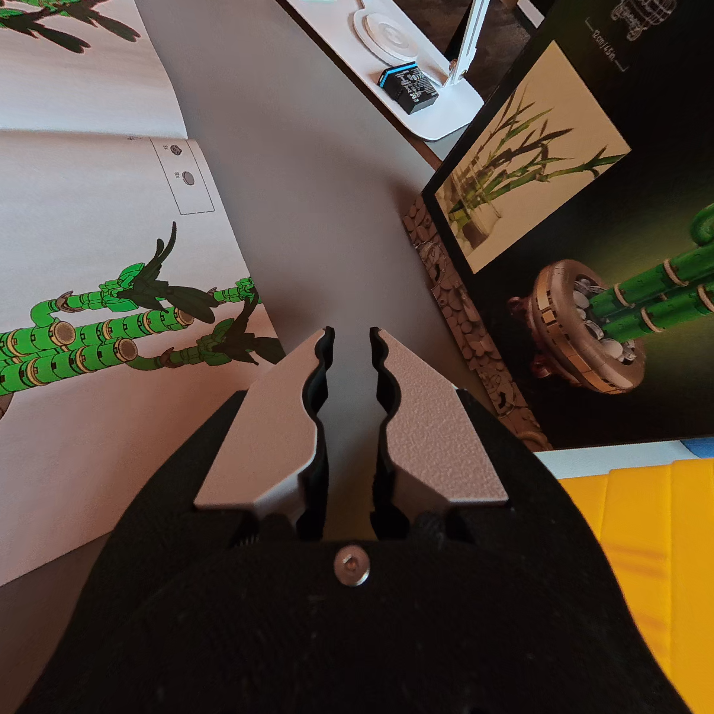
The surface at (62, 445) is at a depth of 12 cm.
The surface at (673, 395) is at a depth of 13 cm.
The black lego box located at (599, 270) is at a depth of 14 cm.
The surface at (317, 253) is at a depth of 19 cm.
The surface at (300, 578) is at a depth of 5 cm.
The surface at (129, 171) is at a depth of 16 cm.
